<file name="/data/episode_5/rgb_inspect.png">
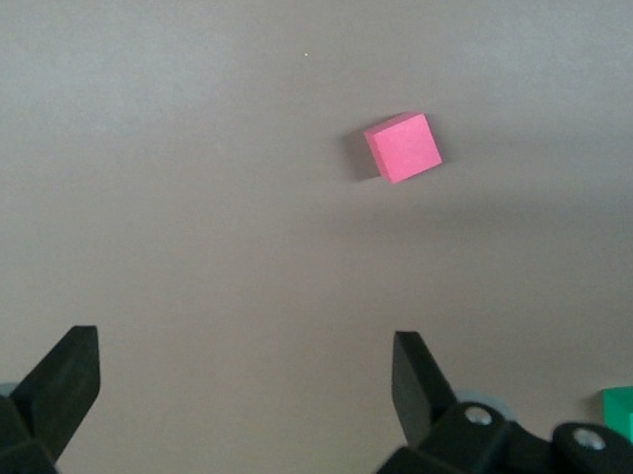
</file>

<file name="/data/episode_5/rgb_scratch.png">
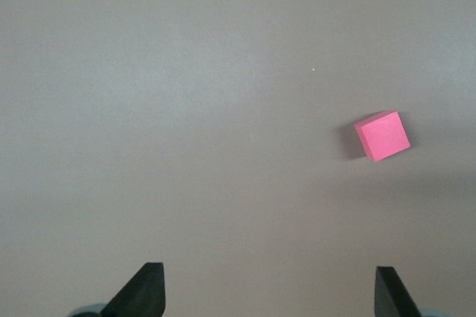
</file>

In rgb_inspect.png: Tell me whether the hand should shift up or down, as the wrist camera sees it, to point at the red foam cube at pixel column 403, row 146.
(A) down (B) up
B
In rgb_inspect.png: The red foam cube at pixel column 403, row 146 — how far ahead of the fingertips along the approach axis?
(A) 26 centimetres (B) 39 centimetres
B
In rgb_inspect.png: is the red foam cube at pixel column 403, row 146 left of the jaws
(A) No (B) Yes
A
